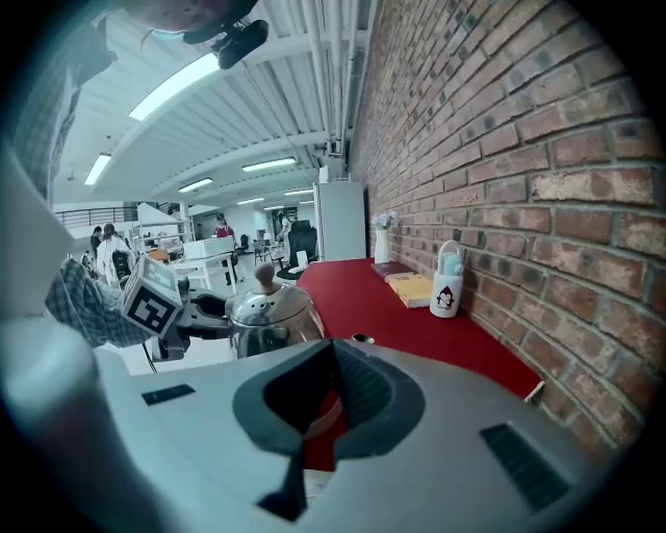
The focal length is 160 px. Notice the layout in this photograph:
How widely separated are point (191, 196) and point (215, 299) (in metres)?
5.518

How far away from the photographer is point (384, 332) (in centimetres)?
38.0

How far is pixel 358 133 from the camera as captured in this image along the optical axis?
69.12 inches

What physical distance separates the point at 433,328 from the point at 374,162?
1.402m

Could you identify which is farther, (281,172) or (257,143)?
(281,172)

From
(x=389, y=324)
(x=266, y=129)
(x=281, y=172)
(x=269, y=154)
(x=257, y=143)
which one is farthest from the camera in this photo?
(x=281, y=172)

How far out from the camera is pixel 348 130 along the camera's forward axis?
7.676 feet

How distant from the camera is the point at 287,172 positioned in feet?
12.056

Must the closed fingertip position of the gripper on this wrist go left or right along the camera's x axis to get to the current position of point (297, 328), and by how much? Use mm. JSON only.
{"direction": "left", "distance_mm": 29}

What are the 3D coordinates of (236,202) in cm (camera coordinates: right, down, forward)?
(-261.3, -166.9, 379.7)

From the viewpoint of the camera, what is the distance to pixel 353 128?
6.727ft

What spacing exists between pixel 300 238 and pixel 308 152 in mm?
2331

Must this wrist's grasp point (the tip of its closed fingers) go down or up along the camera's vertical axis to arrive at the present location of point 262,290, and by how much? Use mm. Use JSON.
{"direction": "up", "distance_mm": 22}

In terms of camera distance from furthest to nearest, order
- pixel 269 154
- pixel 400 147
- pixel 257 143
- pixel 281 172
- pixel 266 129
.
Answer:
1. pixel 281 172
2. pixel 269 154
3. pixel 257 143
4. pixel 266 129
5. pixel 400 147

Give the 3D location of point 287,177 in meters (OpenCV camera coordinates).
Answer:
(-1.141, -2.218, 3.709)

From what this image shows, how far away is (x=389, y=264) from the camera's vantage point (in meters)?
0.843

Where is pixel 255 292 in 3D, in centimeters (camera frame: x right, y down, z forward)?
(-8.6, 3.3, 16.6)

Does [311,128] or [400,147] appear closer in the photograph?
[400,147]

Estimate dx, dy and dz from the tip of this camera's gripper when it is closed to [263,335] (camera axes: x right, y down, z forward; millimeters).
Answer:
(-61, 19, 36)

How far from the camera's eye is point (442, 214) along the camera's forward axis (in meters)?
0.475

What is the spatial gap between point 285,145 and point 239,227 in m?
2.517

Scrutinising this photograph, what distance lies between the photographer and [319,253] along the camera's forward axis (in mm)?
1781

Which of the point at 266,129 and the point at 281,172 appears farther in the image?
the point at 281,172

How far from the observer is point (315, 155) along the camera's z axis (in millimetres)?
3114

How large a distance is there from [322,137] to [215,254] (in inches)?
107.71

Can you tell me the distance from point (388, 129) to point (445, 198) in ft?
2.395

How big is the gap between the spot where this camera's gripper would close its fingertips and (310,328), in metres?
0.067
